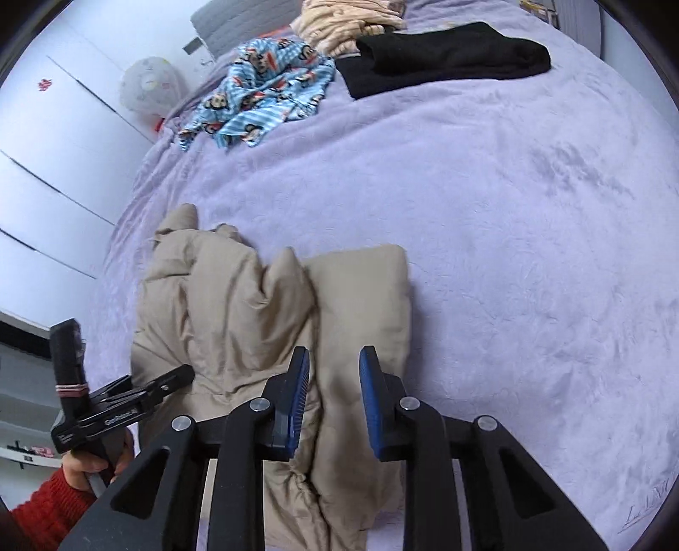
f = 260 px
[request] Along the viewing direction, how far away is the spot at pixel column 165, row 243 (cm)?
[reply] ~26.9cm.
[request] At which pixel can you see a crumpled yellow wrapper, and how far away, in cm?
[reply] Not in frame.
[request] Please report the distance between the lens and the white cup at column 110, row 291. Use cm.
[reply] White cup not found.
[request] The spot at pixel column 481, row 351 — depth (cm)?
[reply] ~21.5cm.
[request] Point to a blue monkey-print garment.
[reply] column 263, row 98
